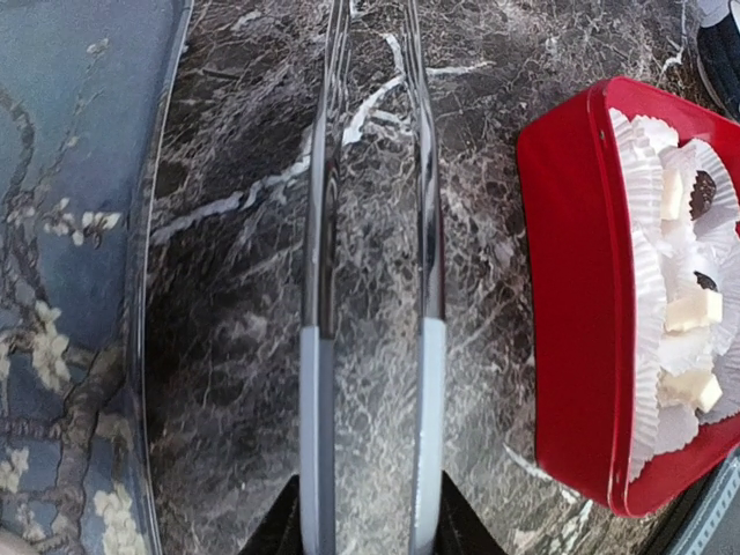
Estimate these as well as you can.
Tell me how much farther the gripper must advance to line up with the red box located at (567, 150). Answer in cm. 8.4 centimetres.
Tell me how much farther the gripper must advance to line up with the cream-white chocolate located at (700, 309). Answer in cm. 7.8 centimetres.
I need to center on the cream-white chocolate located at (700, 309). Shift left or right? Right.
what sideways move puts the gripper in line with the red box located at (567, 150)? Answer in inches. Right by 3.1 inches.
